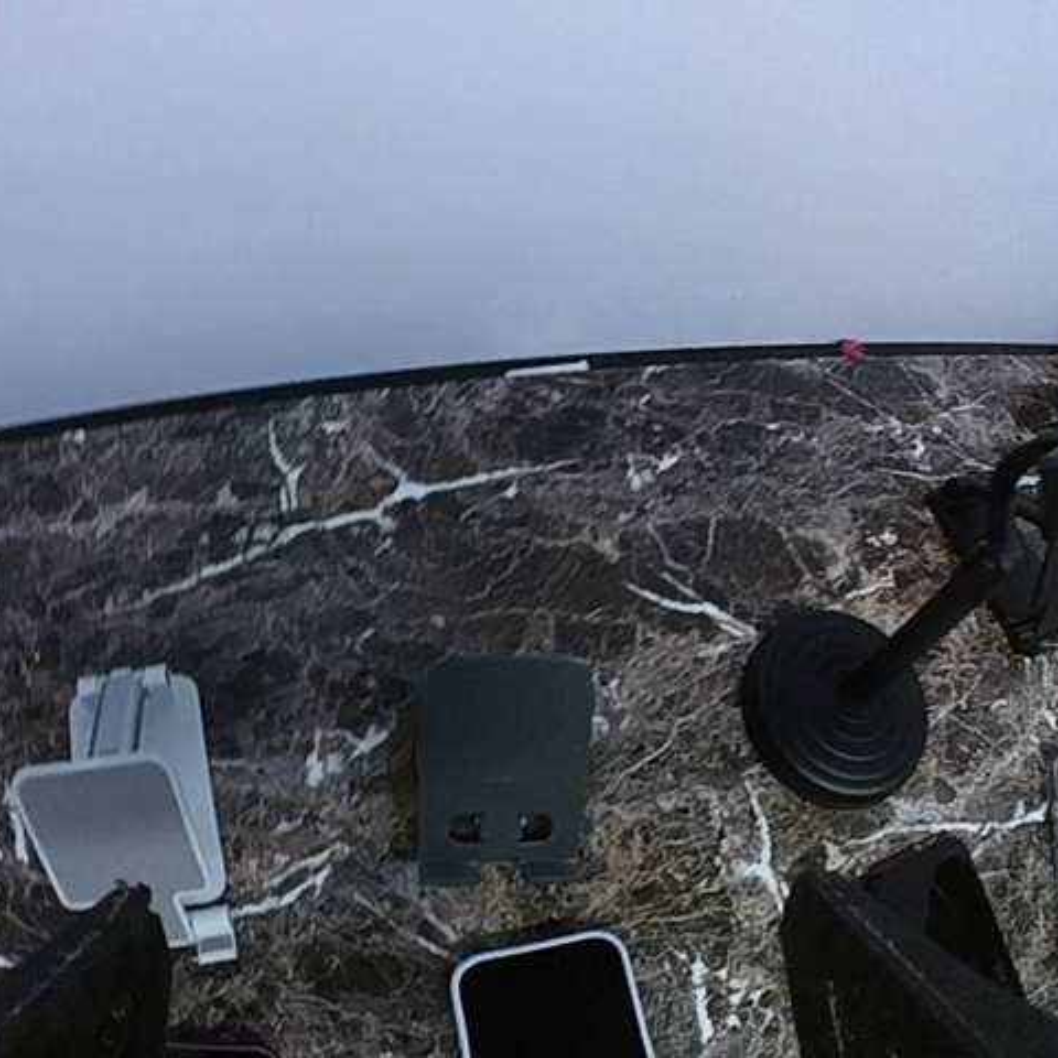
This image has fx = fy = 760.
**Question:** To get the grey stand @ (x=117, y=805) over to the dark folding stand @ (x=503, y=761), would it have to go right or left in the image? Format: JSON
**Answer:** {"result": "right"}

**Question:** Does the dark folding stand @ (x=503, y=761) measure narrower than 10 cm? Format: JSON
**Answer:** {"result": true}

**Question:** For a robot that picked up the grey stand @ (x=117, y=805), which way would it carry it to reach the tall black pole stand @ (x=834, y=706), left or right in the frame? Format: JSON
**Answer:** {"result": "right"}

**Question:** Compared with the tall black pole stand @ (x=834, y=706), which side is the white-rimmed phone on in the image, left or right? Format: JSON
**Answer:** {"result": "left"}

**Question:** Using the tall black pole stand @ (x=834, y=706) as the anchor, which vertical direction in the image is the white-rimmed phone? Answer up or down. Format: JSON
**Answer:** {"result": "down"}

